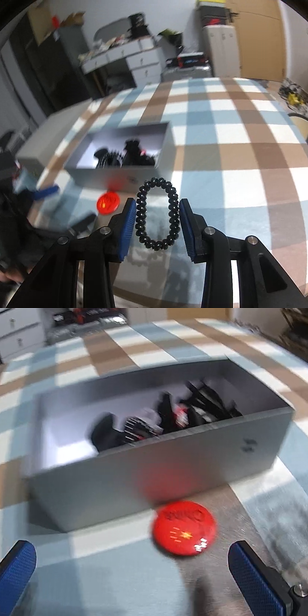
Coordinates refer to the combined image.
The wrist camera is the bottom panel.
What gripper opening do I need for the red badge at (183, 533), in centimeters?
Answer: Something like 4.4cm.
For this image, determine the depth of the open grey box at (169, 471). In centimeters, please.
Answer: 13.6cm, roughly.
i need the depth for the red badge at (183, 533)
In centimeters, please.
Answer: It's roughly 14.1cm from the lens.
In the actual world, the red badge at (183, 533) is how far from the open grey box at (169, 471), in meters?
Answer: It's about 0.041m.
